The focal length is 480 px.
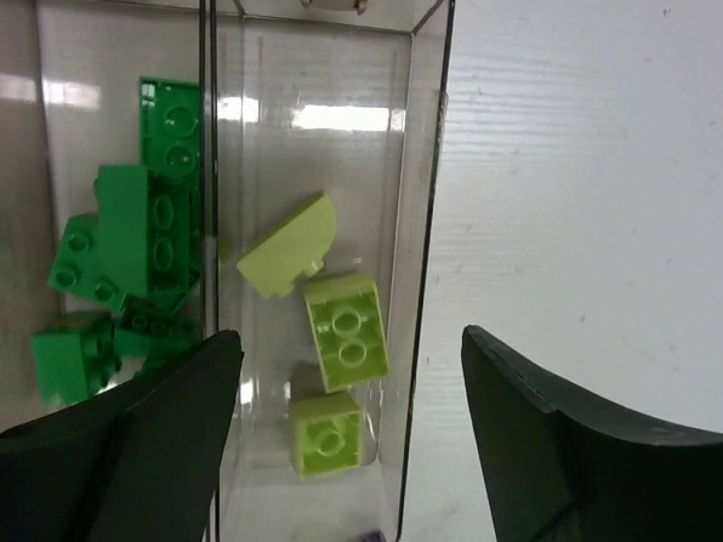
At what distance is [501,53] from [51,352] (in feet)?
0.77

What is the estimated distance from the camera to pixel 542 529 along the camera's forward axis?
81mm

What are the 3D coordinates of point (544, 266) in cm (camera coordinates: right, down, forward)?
(9.5, -0.3, 24.7)

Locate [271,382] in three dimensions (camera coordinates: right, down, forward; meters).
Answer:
(-0.046, 0.057, 0.245)

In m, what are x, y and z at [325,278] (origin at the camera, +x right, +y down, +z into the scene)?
(-0.017, 0.004, 0.235)

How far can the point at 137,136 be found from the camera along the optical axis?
211 mm

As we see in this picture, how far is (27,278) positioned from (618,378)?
1.013 feet

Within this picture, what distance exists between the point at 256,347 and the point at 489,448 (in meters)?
0.15

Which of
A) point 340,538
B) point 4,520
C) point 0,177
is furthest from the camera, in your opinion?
point 340,538

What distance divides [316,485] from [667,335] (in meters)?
0.21

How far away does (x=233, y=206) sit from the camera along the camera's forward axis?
0.725ft

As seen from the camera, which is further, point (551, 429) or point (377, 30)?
point (377, 30)

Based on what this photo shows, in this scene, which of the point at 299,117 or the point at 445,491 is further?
the point at 445,491

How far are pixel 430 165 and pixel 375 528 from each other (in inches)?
8.32

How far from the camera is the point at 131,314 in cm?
21.5

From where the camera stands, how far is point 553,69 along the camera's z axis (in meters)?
0.22

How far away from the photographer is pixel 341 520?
0.27 metres

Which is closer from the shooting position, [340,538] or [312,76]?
[312,76]

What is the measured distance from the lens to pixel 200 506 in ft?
0.37

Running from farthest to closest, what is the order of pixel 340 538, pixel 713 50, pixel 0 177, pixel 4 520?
pixel 340 538
pixel 713 50
pixel 0 177
pixel 4 520

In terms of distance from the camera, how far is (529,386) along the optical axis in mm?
94

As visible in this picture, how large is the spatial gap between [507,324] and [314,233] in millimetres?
119

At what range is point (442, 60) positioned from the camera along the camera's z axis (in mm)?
202
